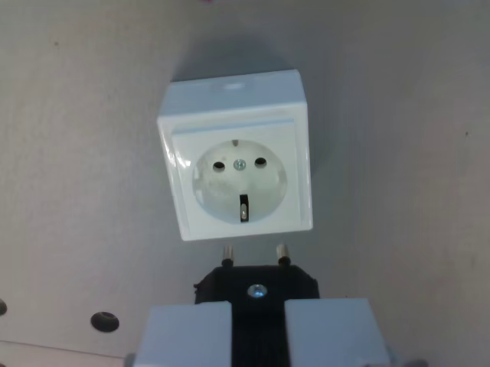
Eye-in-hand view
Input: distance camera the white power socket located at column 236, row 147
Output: 194 millimeters.
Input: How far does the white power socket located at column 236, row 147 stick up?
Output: 51 millimeters.
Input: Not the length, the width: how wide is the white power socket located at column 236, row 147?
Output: 57 millimeters.
